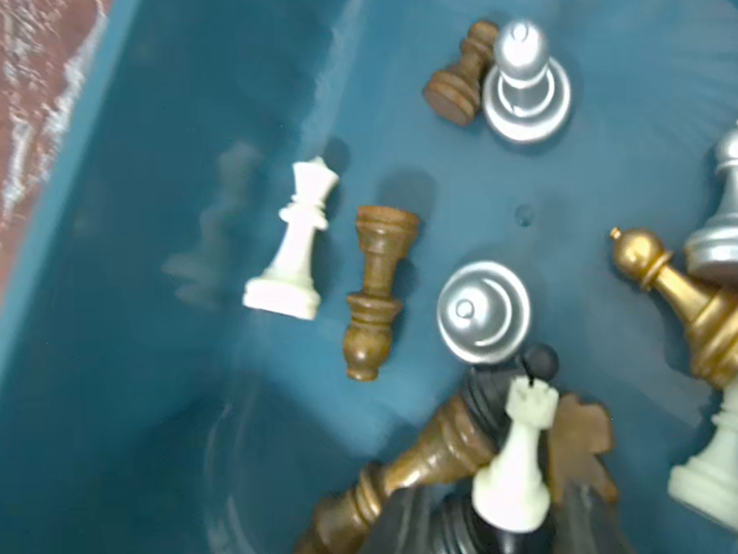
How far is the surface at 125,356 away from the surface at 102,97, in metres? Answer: About 0.05 m
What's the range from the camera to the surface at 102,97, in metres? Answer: About 0.12 m
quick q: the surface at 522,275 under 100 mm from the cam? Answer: No
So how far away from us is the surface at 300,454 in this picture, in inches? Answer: About 7 in
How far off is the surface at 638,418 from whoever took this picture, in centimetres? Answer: About 14 cm
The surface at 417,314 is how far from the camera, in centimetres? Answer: About 16 cm
